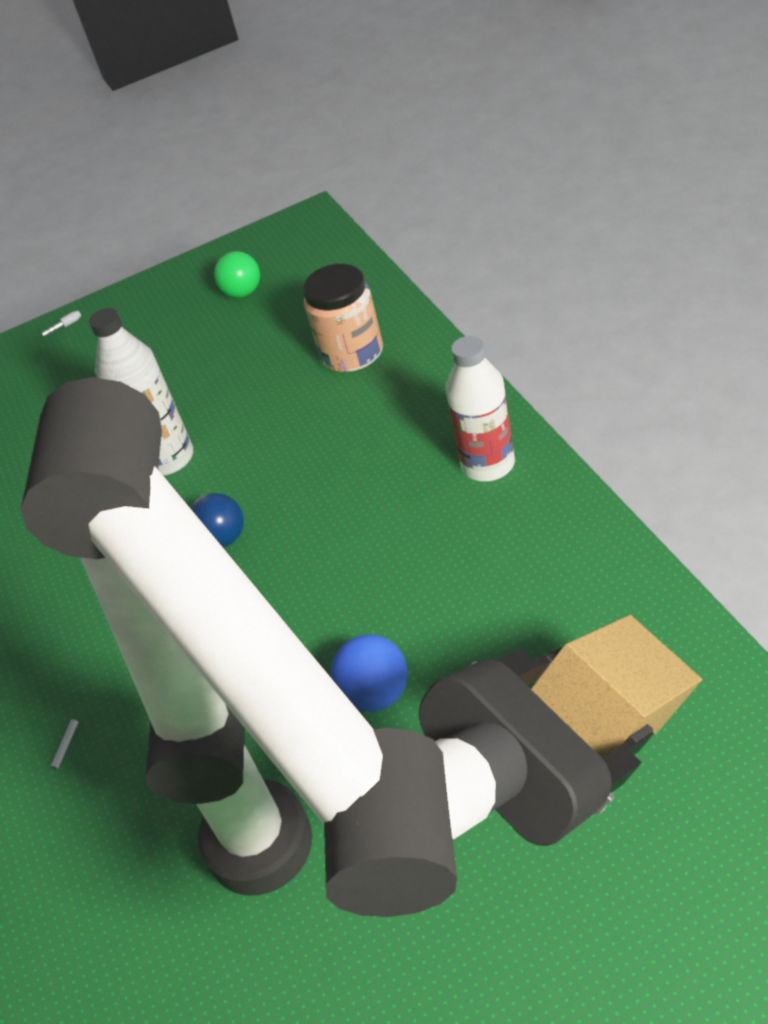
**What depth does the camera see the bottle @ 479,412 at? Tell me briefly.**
Looks like 111.7 centimetres.

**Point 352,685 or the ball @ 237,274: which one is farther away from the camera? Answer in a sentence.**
The ball @ 237,274 lies farther out.

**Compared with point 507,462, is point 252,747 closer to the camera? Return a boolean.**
True

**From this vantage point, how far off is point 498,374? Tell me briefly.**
Estimated at 112.0 centimetres.

